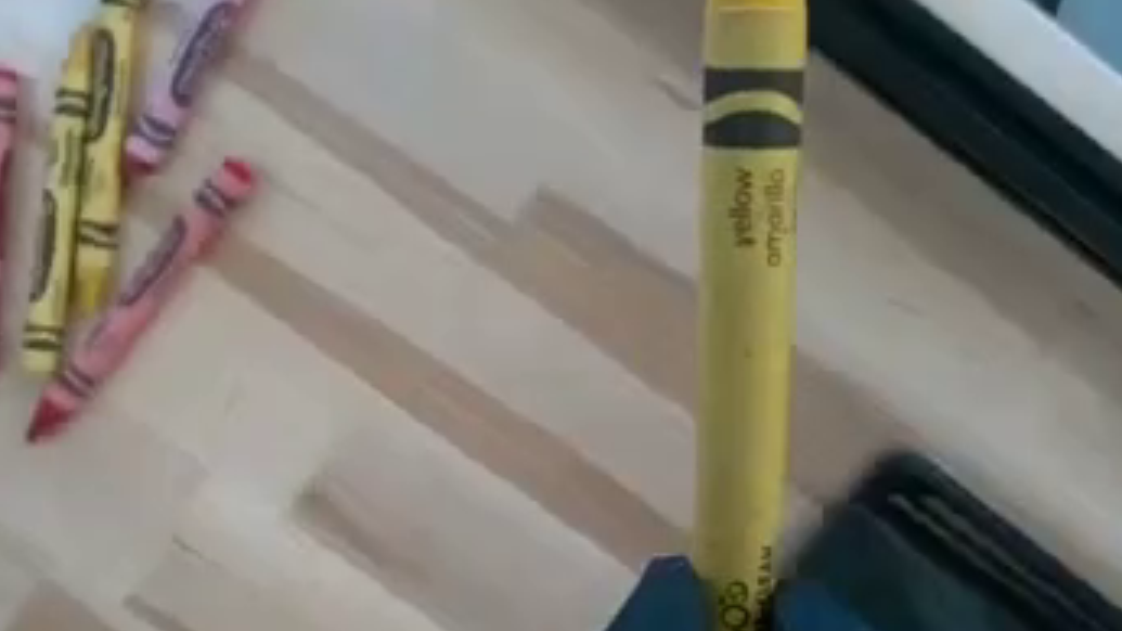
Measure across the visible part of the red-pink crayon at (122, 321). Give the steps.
Real size ~ 9.4 cm
Edge pixels: (27, 438), (247, 168)
Size in pixels = sqrt((247 - 27)**2 + (438 - 168)**2) = 348 px
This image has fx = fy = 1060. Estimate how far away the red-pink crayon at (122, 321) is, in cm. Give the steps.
Depth = focal length * real size / size in pixels = 1060 * 9.4 / 348 = 28.6 cm
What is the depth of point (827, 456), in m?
0.291
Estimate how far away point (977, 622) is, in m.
0.294
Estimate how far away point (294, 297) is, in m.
0.281
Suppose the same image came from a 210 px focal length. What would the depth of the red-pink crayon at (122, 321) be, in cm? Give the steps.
Depth = focal length * real size / size in pixels = 210 * 9.4 / 348 = 5.7 cm
